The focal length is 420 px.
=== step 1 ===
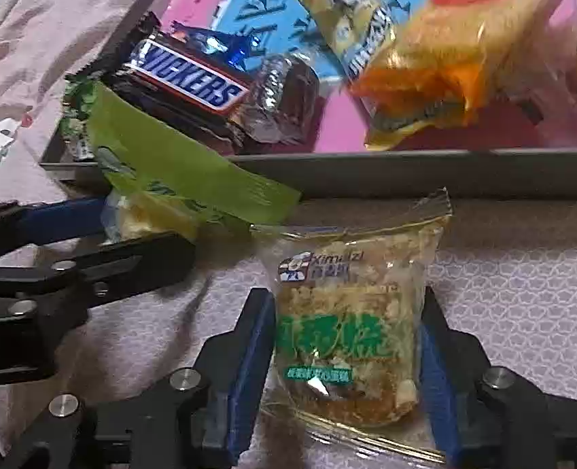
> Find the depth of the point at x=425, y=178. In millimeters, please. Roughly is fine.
~117 mm
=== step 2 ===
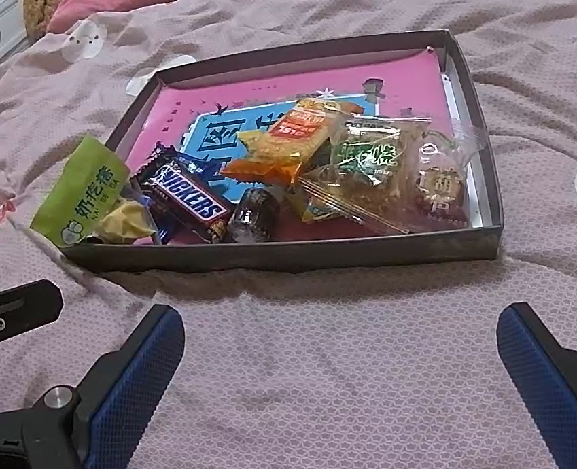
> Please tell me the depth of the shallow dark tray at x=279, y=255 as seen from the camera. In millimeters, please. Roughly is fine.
~232 mm
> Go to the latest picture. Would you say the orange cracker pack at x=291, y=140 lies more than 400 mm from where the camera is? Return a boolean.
false
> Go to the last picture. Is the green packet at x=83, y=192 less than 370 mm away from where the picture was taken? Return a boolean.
true
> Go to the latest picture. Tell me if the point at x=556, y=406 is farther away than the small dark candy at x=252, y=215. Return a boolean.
false
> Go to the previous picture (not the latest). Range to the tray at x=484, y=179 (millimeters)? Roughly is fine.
~109 mm
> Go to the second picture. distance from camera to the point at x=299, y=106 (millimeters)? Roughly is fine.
~272 mm
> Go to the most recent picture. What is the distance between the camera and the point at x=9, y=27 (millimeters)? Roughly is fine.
~1236 mm
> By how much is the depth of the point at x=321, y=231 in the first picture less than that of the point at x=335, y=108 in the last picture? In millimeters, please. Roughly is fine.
145 mm
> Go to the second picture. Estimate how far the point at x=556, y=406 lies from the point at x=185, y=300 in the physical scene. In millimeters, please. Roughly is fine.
~222 mm
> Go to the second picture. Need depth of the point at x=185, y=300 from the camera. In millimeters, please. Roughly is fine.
~257 mm
